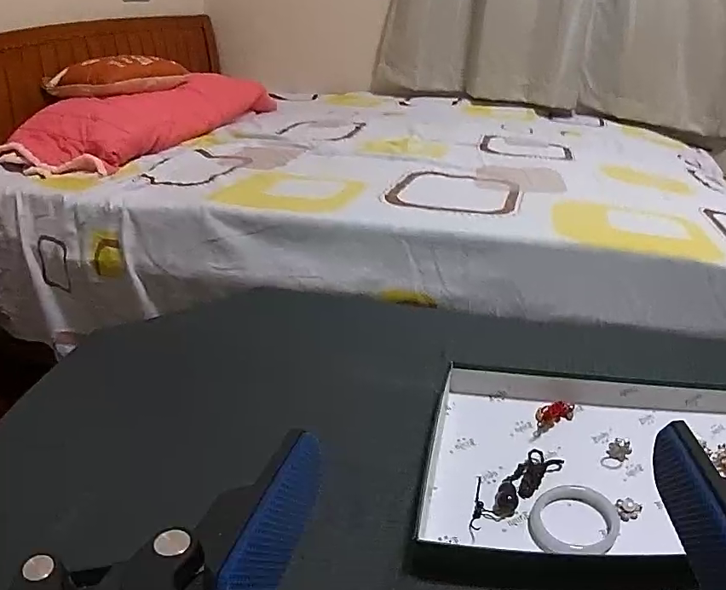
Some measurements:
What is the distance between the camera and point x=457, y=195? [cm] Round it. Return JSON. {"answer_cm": 88}
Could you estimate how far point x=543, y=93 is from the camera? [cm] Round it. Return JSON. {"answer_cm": 179}
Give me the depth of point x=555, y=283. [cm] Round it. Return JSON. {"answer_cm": 67}
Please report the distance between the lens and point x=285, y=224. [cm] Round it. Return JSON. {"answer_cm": 78}
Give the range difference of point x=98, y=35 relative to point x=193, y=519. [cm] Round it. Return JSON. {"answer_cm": 113}
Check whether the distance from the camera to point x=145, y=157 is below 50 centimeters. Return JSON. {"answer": false}
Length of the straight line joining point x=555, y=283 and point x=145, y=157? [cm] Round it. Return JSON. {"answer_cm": 99}
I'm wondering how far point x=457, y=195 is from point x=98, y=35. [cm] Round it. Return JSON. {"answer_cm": 149}
